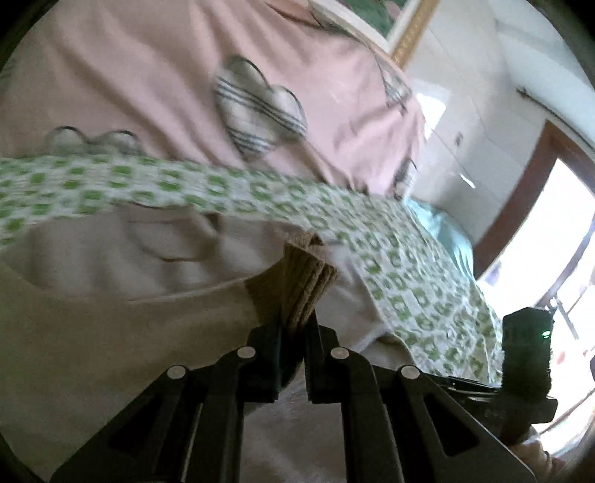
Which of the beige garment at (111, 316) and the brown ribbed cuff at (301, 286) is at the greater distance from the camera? I think the beige garment.
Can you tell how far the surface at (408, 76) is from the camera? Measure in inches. Depth: 25.4 in.
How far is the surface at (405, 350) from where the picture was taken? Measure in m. Somewhere near 0.278 m.
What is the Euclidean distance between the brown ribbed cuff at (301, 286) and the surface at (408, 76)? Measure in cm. roughly 101.9 cm
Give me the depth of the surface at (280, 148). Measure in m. It's roughly 0.439 m from the lens.
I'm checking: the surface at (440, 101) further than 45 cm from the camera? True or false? true
